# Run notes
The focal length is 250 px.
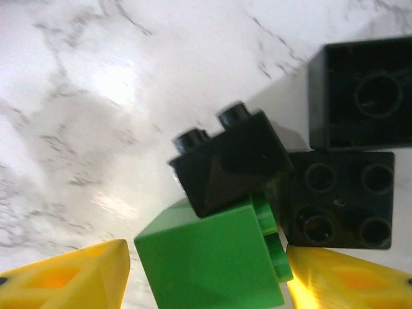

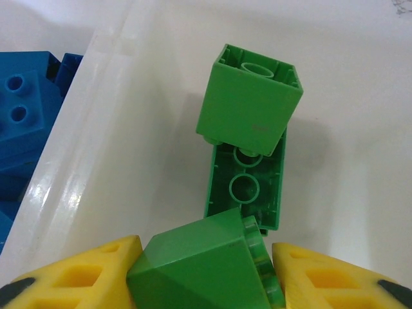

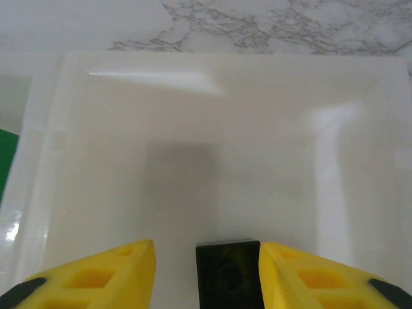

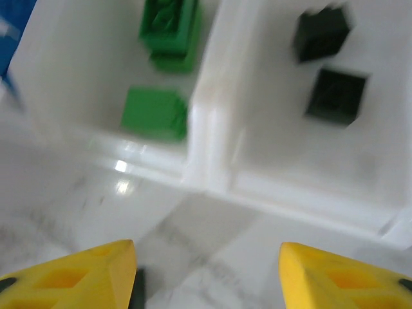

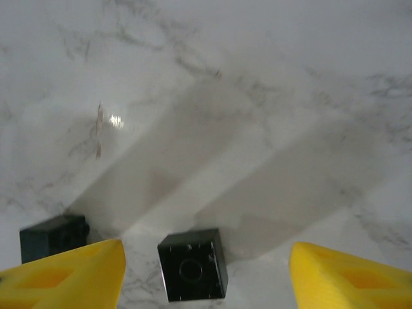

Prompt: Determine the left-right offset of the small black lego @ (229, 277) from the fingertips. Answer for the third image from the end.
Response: 1.0 cm to the right.

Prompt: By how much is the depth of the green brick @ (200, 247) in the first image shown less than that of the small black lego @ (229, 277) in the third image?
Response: 4.5 cm.

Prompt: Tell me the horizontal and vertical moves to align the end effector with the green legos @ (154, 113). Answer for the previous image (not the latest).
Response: 3.8 cm to the left, then 2.5 cm up.

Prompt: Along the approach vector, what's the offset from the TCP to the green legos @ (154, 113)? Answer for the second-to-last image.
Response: 10.7 cm.

